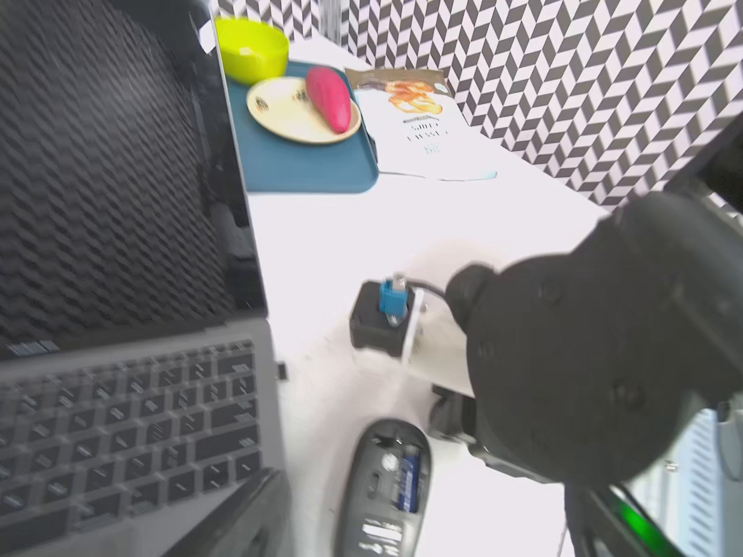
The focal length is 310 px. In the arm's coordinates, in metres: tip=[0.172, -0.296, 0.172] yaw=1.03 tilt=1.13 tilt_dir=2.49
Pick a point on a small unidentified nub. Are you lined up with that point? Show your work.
Small unidentified nub: at (281, 372)
Where the gripper would land if it went straight down: (346, 507)
Error right in the image ≈ -0.061 m
Error up in the image ≈ 0.088 m
Image right, in the arm's axes = (cos(yaw), sin(yaw)) = (cos(1.03), sin(1.03)) = (0.515, 0.857)
Image up, in the arm's axes = (-sin(yaw), cos(yaw)) = (-0.857, 0.515)
Move = error right × image right + error up × image up = -0.061 × (0.515, 0.857) + 0.088 × (-0.857, 0.515) = (-0.107, -0.007) m
New position = tip + move = (0.172, -0.296) + (-0.107, -0.007) = (0.065, -0.303) m
Length of the move = √((-0.107)² + (-0.007)²) = 0.107 m
Lined up (within 0.02 m)? 0.107 ≥ 0.02, so no
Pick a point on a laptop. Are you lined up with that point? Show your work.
Laptop: at (80, 410)
Where the gripper would land if it went straight down: (346, 507)
Error right in the image ≈ -0.181 m
Error up in the image ≈ 0.050 m
Image right, in the arm's axes = (cos(yaw), sin(yaw)) = (cos(1.03), sin(1.03)) = (0.515, 0.857)
Image up, in the arm's axes = (-sin(yaw), cos(yaw)) = (-0.857, 0.515)
Move = error right × image right + error up × image up = -0.181 × (0.515, 0.857) + 0.050 × (-0.857, 0.515) = (-0.136, -0.129) m
New position = tip + move = (0.172, -0.296) + (-0.136, -0.129) = (0.036, -0.425) m
Length of the move = √((-0.136)² + (-0.129)²) = 0.187 m
Lined up (within 0.02 m)? 0.187 ≥ 0.02, so no
